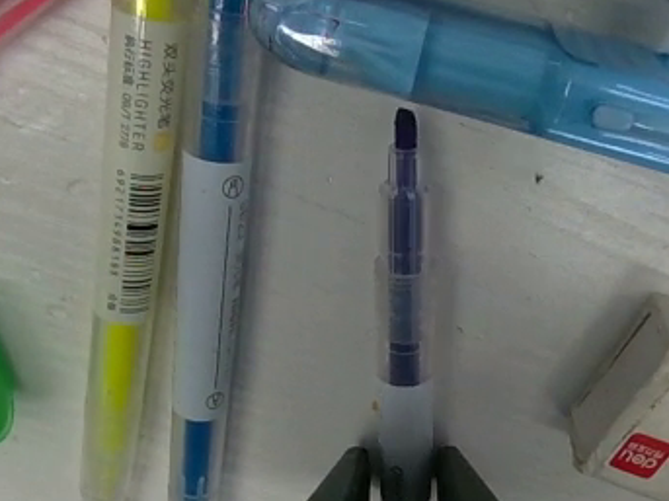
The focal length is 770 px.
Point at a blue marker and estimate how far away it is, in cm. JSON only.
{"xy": [591, 69], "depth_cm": 9.0}
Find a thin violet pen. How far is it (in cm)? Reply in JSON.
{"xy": [400, 264], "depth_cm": 12.2}
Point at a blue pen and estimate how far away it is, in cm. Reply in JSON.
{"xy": [211, 225], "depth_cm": 11.9}
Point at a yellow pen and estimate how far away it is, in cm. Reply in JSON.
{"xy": [133, 166], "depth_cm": 11.3}
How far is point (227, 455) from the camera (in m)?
0.151
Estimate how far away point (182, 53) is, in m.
0.107
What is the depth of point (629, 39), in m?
0.096
